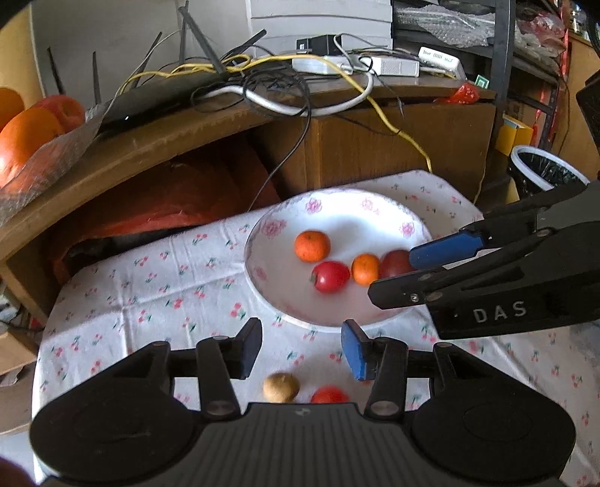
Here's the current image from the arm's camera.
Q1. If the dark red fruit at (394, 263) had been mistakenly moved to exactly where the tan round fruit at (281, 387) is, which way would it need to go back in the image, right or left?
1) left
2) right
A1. 2

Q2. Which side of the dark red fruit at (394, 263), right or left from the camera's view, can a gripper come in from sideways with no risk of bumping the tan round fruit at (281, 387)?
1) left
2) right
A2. 2

